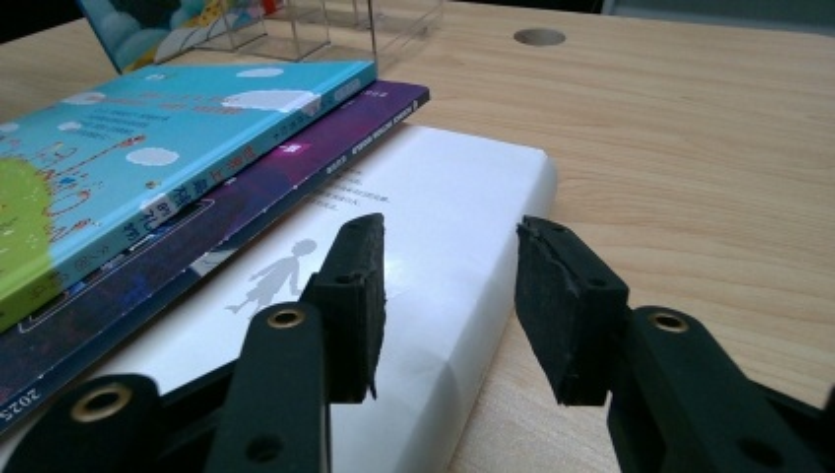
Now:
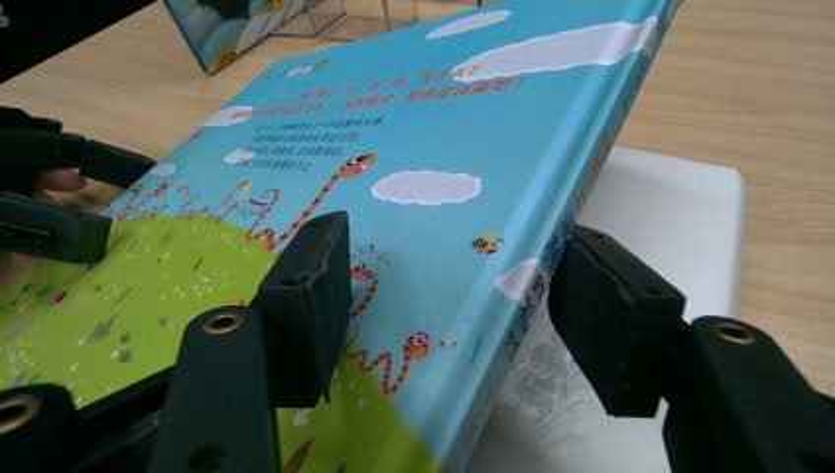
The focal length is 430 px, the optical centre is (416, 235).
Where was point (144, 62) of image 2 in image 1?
[62, 63]
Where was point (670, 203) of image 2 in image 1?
[480, 173]
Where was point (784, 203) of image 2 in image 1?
[605, 194]
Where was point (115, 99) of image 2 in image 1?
[20, 93]
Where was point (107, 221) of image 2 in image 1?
out of view
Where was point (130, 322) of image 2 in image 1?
out of view
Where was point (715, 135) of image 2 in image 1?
[563, 140]
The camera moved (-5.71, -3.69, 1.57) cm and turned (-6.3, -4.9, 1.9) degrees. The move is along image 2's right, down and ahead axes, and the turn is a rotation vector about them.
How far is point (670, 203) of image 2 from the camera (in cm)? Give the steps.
In image 1: (480, 173)
Lens distortion: small
Corrected for the turn = (480, 173) rotated by (6.3, 4.9, -1.9) degrees = (517, 119)
Disparity in x = 517 - 670 = -153 px
Pixels from centre = 517 - 416 = 101 px
Depth = (focal length * move right - pixels from centre * move ahead) / disparity = (430 * (-5.71) - 101 * 1.57) / (-153) = (-2455.3 - 158.57) / (-153) = -2613.87 / (-153) = 17.1 cm
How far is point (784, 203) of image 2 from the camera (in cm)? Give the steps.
In image 1: (605, 194)
Lens distortion: small
Corrected for the turn = (605, 194) rotated by (6.3, 4.9, -1.9) degrees = (652, 135)
Disparity in x = 652 - 784 = -132 px
Pixels from centre = 652 - 416 = 236 px
Depth = (focal length * move right - pixels from centre * move ahead) / disparity = (430 * (-5.71) - 236 * 1.57) / (-132) = (-2455.3 - 370.52) / (-132) = -2825.82 / (-132) = 21.4 cm
